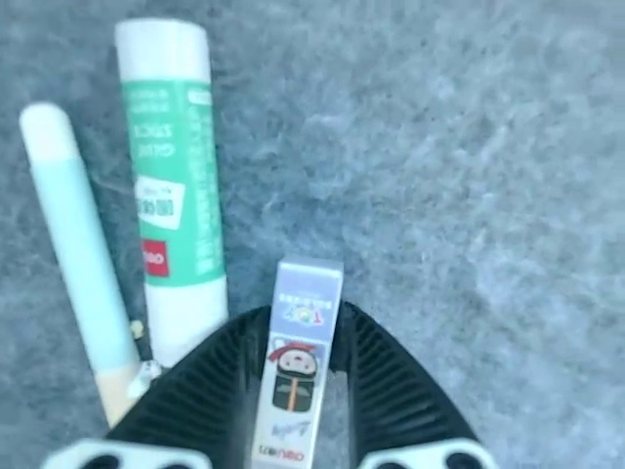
Q: distance camera point (x=547, y=144)
Reply in plain English.
A: The camera is 110 millimeters from point (x=547, y=144).
Q: How far does the camera sit from the small eraser near (x=298, y=381)? Reply in plain English.
A: The small eraser near (x=298, y=381) sits about 109 millimeters away.
Q: How much is the distance from the small eraser near (x=298, y=381) to point (x=547, y=144)? Reply in plain English.
A: Estimated: 85 millimeters.
Q: Looking at this photo, what's the depth of point (x=470, y=80)? Reply in plain English.
A: It's 108 millimeters away.
